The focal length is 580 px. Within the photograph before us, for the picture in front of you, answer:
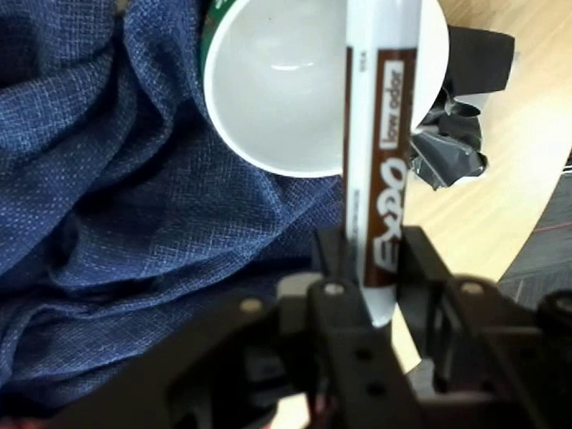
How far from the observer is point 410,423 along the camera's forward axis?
0.081m

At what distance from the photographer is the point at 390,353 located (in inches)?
3.92

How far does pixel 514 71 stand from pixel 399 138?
31.3cm

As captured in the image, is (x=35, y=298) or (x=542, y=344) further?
(x=35, y=298)

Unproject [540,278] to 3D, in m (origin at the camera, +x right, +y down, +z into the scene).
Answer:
(0.876, 0.219, 2.048)

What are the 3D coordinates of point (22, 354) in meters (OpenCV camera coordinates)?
(-0.181, 0.096, 0.394)

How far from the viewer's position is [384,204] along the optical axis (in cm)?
15.3

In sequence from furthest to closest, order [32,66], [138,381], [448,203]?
[448,203]
[32,66]
[138,381]

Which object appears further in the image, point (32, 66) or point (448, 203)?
point (448, 203)

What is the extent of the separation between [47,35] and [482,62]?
9.56 inches

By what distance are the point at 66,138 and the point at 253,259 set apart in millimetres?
178

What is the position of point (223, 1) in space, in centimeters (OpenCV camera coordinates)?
(-2.7, -9.0, 24.3)

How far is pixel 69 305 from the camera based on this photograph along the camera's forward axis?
383mm

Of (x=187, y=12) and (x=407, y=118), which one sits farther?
(x=187, y=12)

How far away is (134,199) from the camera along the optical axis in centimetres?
35.1

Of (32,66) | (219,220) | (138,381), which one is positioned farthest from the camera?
(219,220)

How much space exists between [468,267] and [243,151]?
13.23 inches

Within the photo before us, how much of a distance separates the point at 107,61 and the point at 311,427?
0.844ft

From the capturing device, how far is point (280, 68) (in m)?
0.337

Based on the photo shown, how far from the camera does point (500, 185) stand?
1.620ft

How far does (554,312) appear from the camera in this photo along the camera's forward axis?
0.122m

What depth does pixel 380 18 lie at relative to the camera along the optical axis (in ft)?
0.450

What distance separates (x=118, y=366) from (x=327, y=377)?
0.347 meters
